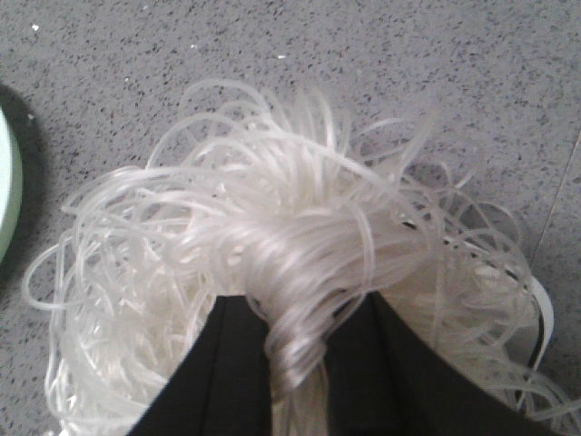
Let me know the depth of the surface at (26, 390).
A: 21 cm B: 6 cm C: 9 cm D: 14 cm
Answer: A
Can you tell how far the surface at (526, 143) is from the camera?
A: 9 cm B: 22 cm C: 6 cm D: 14 cm
Answer: B
Of the surface at (565, 352) and the surface at (91, 325), is the latter farther from the camera?
A: No B: Yes
Answer: A
